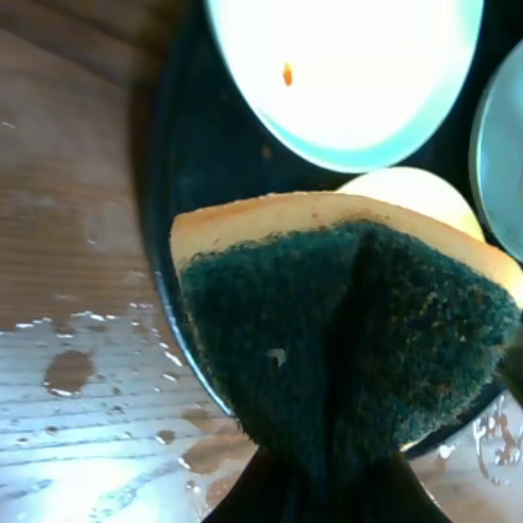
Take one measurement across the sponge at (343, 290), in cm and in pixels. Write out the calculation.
True size: about 4.3 cm
Edge pixels: (284, 195), (430, 431)
Apparent size = sqrt((430 - 284)^2 + (431 - 195)^2) = 278 px
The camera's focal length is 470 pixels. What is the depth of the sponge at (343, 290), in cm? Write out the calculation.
Depth = focal length * true size / apparent size = 470 * 4.3 / 278 = 7.3 cm
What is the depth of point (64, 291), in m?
0.208
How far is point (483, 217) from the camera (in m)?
0.340
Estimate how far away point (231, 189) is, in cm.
24.1
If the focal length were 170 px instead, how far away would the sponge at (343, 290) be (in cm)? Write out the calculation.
Depth = focal length * true size / apparent size = 170 * 4.3 / 278 = 2.6 cm
